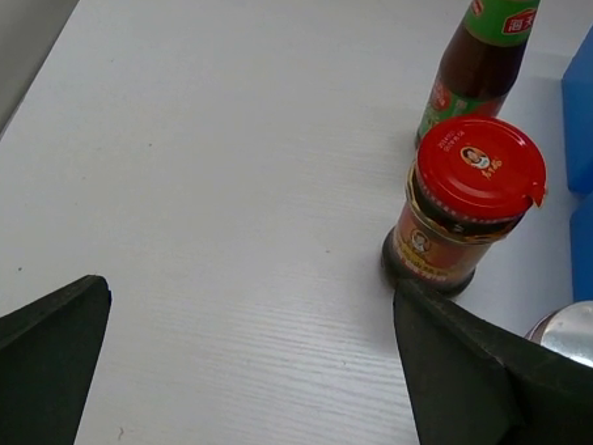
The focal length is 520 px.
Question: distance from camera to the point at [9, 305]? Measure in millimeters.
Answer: It's roughly 369 mm from the lens.

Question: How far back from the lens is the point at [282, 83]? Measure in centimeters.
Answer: About 48.3 cm.

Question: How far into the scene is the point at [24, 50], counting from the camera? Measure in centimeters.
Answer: Roughly 52.7 cm from the viewpoint.

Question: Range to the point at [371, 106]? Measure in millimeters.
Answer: Looks like 470 mm.

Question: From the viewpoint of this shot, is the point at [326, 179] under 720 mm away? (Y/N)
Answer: Y.

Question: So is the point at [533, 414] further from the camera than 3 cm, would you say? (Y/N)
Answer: Y.

